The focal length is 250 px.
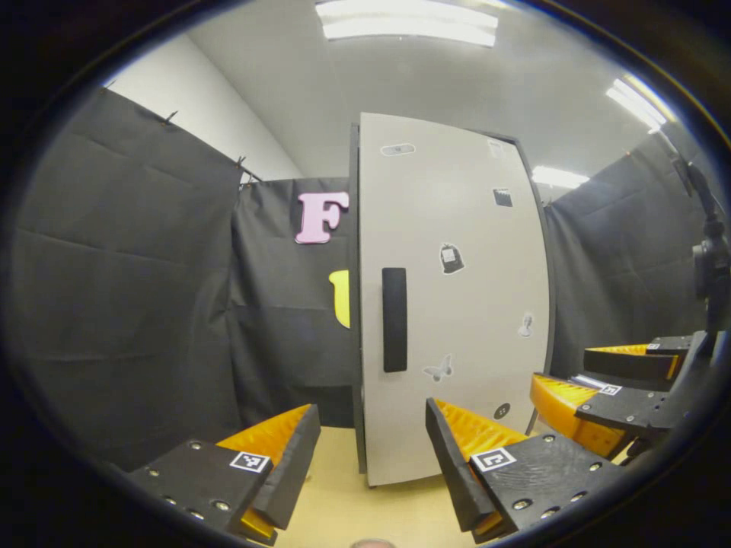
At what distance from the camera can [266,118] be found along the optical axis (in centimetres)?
185.7

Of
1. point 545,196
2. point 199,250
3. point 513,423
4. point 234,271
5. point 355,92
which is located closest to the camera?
point 513,423

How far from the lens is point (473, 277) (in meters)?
0.382

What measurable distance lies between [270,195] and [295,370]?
3.274ft

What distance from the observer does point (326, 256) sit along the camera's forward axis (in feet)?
3.687

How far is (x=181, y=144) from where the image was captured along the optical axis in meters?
0.689

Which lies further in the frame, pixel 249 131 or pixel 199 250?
pixel 249 131

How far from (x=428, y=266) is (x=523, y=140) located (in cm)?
277.5

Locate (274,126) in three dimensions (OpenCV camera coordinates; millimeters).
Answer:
(-969, -1790, 2018)

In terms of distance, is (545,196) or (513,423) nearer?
(513,423)

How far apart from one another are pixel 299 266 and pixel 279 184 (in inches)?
22.61

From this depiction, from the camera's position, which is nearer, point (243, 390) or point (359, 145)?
point (359, 145)

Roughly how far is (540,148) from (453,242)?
2884 millimetres

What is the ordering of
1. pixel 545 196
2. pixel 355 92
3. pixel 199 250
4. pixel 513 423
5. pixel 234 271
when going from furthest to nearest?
1. pixel 355 92
2. pixel 545 196
3. pixel 234 271
4. pixel 199 250
5. pixel 513 423

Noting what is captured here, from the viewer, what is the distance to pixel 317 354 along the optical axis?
958 mm

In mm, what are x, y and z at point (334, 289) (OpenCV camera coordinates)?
(-136, 78, 1064)

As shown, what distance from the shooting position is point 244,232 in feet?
3.495

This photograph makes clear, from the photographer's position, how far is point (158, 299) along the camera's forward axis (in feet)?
2.053

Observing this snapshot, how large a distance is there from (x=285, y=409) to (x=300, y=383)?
17.5 cm

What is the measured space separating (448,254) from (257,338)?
891 mm

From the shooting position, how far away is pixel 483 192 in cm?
41.0

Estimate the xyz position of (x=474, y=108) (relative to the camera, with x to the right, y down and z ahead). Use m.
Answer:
(1.032, -1.783, 1.611)

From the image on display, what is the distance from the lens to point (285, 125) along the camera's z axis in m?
2.028
